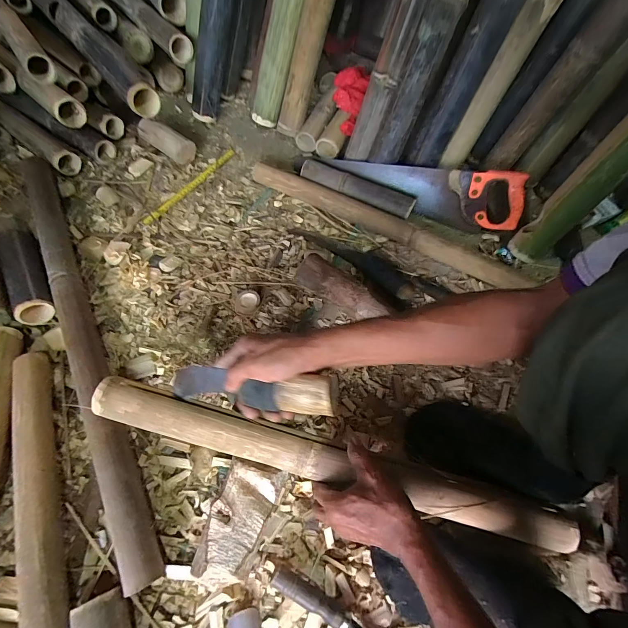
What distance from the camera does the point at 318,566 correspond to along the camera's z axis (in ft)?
1.451

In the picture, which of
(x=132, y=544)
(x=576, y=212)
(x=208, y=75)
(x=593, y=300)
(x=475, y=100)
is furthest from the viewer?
(x=208, y=75)

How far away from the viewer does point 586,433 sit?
0.874 feet

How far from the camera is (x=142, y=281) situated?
62.6cm

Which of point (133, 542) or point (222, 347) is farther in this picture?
point (222, 347)

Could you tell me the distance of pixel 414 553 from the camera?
1.066 ft

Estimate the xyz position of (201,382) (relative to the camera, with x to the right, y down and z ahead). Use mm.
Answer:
(-144, 88, 417)

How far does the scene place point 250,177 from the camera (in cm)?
78.1

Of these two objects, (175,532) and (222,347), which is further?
(222,347)

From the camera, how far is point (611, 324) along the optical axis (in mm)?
191

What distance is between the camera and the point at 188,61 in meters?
0.759

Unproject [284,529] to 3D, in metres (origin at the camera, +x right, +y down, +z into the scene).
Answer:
(-0.041, 0.304, 0.461)

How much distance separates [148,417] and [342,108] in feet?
2.601

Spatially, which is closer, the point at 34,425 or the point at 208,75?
the point at 34,425

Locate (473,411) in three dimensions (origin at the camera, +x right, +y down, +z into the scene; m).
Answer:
(0.261, 0.159, 0.532)

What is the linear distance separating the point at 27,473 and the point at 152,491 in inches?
6.37

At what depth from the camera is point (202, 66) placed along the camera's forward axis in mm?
756

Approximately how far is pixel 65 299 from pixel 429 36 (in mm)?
783

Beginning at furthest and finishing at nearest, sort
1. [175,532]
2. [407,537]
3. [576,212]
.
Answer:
1. [576,212]
2. [175,532]
3. [407,537]

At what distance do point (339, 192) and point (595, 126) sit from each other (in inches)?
20.62

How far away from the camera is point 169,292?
62.2cm

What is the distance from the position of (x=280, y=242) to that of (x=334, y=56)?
0.654 metres

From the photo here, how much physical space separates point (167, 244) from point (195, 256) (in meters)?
0.071
